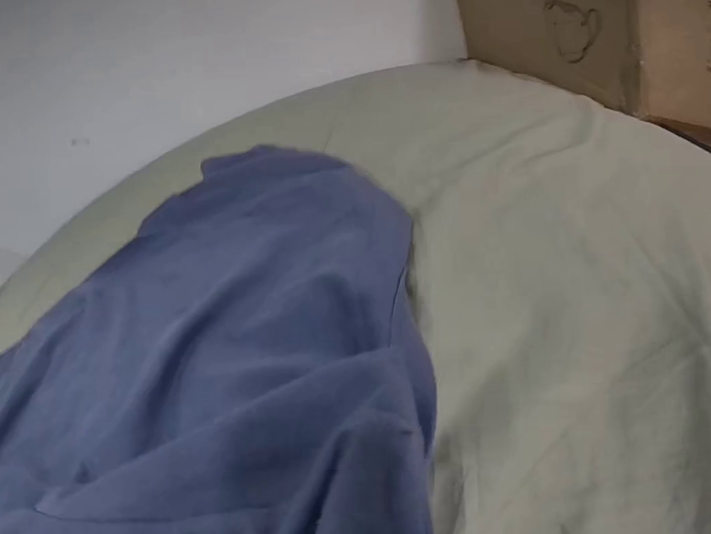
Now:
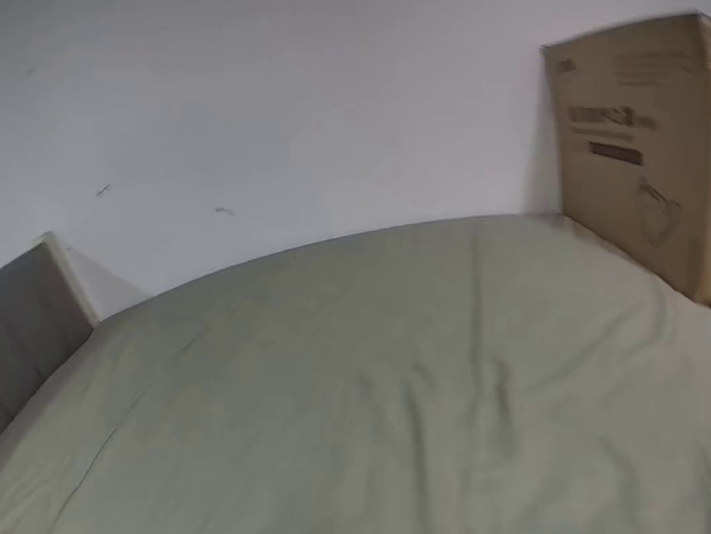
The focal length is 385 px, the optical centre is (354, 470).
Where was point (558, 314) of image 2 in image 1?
[434, 133]
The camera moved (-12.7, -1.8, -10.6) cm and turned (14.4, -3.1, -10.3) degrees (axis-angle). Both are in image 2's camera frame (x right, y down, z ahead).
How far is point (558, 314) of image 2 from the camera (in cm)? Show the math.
In image 1: (434, 133)
Lens distortion: too large to triangulate
Depth ≈ 43.5 cm
